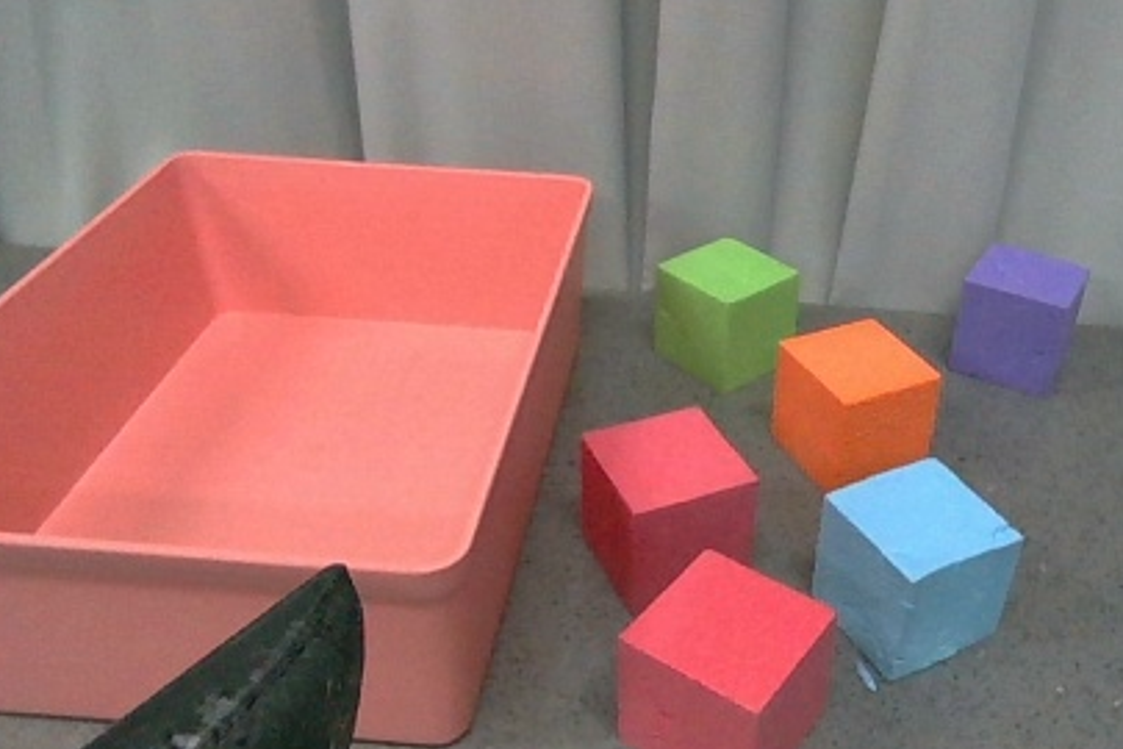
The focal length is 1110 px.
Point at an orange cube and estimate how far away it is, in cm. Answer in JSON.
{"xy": [855, 417], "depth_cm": 53.9}
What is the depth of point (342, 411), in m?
0.602
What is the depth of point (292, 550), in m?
0.510
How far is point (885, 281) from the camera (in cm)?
72.5
